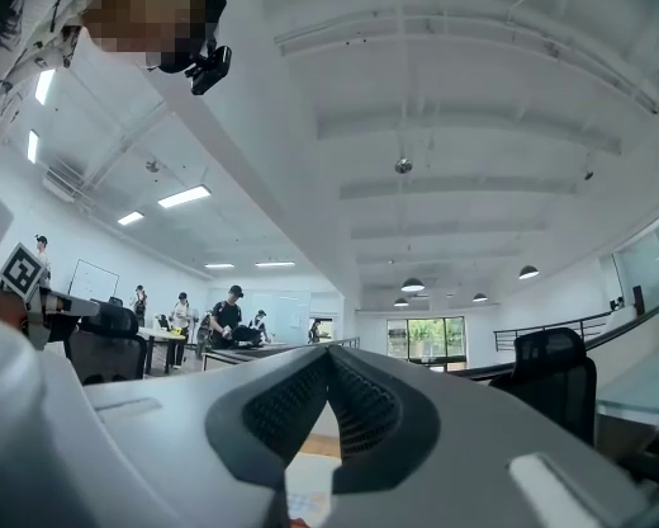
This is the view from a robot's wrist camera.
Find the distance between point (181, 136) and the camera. 217 centimeters.
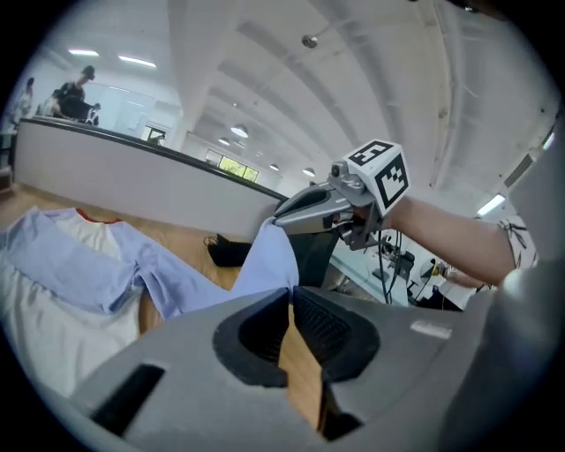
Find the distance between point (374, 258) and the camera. 160 centimeters.
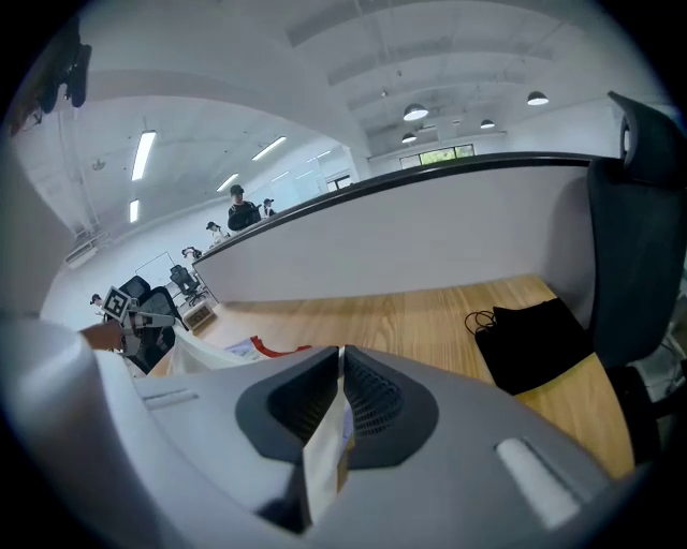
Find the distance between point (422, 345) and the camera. 24 centimeters.
